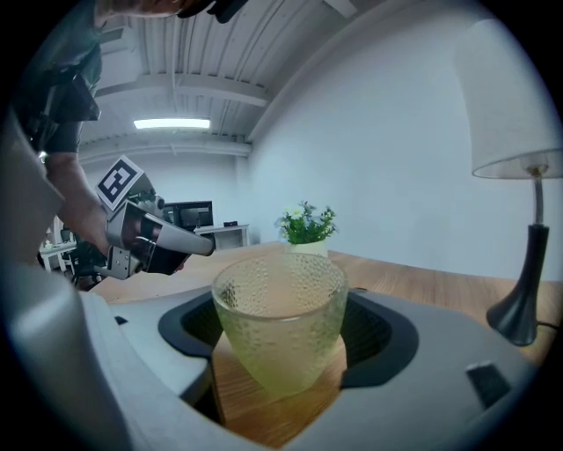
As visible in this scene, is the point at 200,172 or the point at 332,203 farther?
the point at 200,172

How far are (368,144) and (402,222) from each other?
45.6 centimetres

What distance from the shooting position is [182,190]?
221.9cm

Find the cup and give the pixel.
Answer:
[279, 325]

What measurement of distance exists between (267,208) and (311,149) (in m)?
1.02

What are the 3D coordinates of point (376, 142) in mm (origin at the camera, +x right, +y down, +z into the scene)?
(509, -423, 553)

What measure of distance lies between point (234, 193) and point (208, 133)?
1330 millimetres

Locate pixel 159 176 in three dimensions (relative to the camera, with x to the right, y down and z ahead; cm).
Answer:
(-233.0, -87.5, 196.7)

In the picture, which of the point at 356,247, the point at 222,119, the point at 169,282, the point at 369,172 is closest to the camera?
the point at 169,282

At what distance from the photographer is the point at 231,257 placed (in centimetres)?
43.9

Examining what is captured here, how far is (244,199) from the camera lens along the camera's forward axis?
2531mm

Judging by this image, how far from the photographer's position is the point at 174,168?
2.10 m

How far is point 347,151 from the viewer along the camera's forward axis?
73.0cm

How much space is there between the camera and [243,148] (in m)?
2.14

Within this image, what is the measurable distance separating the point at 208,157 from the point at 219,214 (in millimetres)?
1216

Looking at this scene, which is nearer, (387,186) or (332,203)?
(387,186)

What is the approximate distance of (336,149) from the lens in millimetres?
793

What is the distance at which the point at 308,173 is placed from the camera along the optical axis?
3.514 feet
